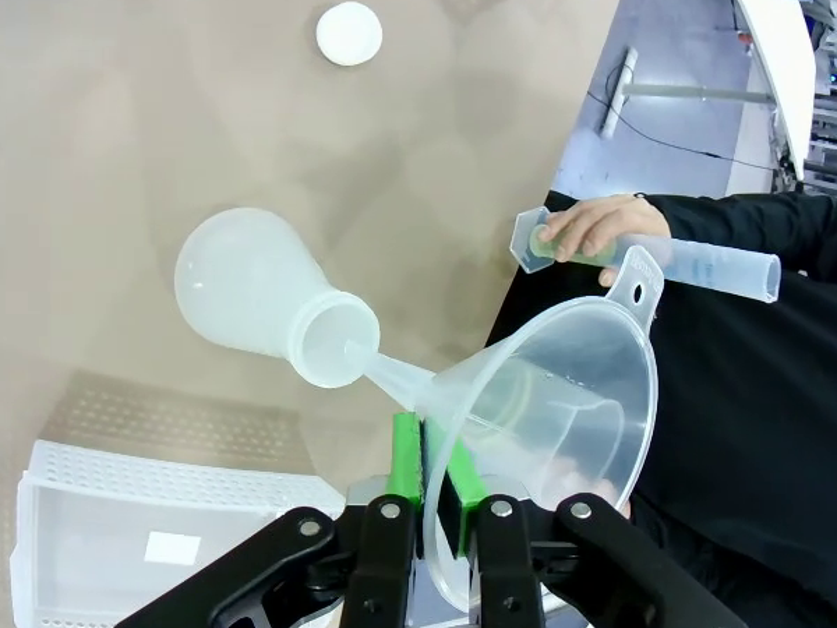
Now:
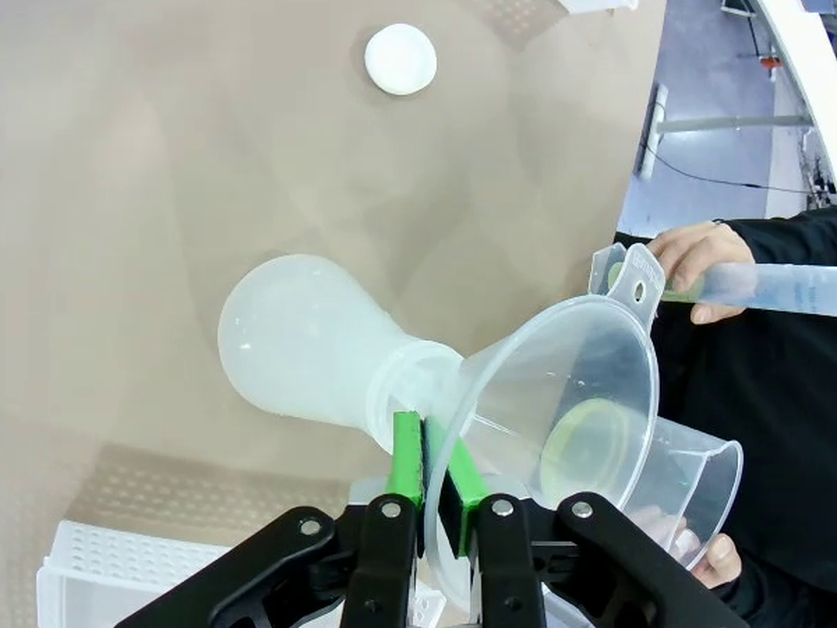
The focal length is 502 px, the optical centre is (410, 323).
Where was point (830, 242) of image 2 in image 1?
[756, 226]
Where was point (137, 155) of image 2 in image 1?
[110, 119]
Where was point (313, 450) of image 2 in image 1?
[254, 378]
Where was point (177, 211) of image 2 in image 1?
[143, 169]
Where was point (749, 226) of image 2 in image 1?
[673, 202]
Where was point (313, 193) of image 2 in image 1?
[262, 153]
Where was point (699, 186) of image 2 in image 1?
[661, 150]
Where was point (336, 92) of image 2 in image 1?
[289, 64]
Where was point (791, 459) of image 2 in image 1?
[694, 420]
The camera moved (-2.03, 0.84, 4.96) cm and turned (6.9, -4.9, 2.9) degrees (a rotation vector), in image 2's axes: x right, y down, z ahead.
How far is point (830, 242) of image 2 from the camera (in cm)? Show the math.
In image 1: (756, 226)
Lens distortion: too large to triangulate
Estimated depth: about 38.9 cm
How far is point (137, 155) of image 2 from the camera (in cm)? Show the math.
In image 1: (110, 119)
Lens distortion: too large to triangulate
Estimated depth: about 25.9 cm
